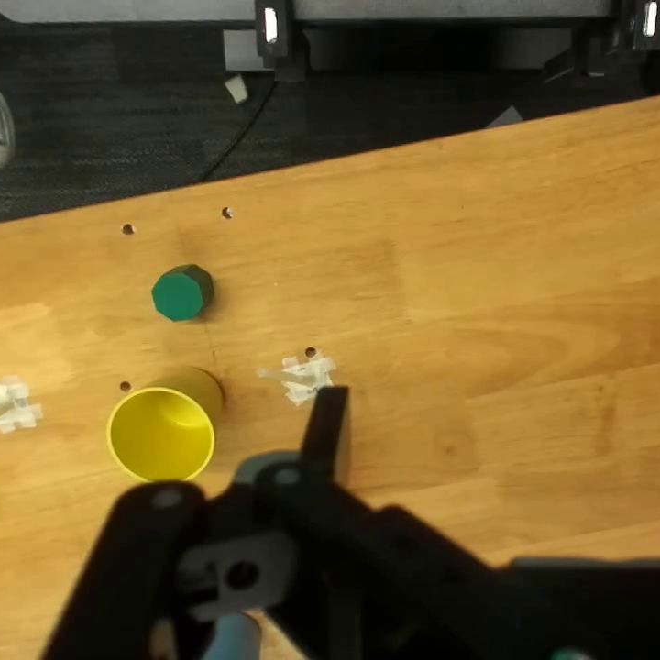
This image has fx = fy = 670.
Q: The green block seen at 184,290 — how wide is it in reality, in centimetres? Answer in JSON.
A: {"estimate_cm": 4.6}
